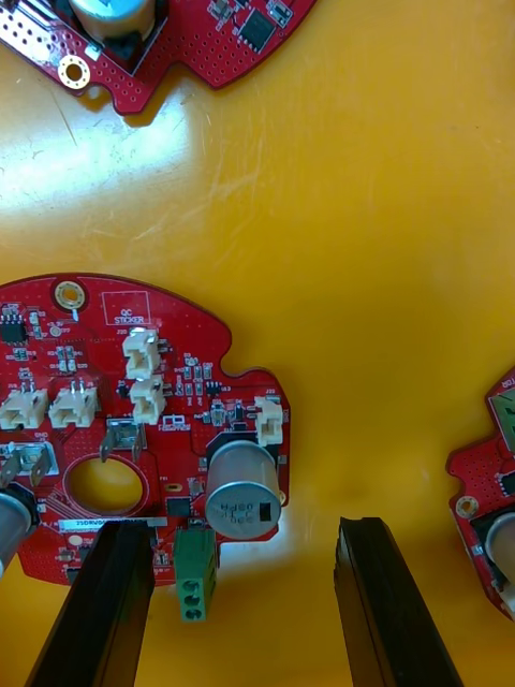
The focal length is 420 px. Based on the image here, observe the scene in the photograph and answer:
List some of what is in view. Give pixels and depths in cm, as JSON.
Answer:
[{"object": "round red circuit board", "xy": [127, 417], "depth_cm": 9.7}]

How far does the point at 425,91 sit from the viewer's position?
9.4cm

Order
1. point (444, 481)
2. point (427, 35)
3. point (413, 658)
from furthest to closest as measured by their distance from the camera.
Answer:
point (444, 481)
point (427, 35)
point (413, 658)

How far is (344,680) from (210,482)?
9.2 centimetres

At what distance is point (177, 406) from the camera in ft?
0.318

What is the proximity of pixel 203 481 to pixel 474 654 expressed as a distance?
103mm

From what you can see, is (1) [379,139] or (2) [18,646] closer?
(1) [379,139]

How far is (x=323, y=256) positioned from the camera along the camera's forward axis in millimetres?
102

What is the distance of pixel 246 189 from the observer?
0.320 feet

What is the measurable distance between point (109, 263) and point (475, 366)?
0.096m

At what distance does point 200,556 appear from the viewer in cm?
10.4

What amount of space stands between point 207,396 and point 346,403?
0.038m

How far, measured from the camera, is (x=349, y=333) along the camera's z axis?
106mm

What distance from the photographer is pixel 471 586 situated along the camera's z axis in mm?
124

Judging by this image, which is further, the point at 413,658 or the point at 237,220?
the point at 237,220

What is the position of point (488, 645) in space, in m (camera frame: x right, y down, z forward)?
(0.073, 0.095, 0.127)

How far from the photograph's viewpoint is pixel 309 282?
10.3 cm

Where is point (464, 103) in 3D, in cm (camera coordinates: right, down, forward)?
(4.9, -5.2, 9.5)
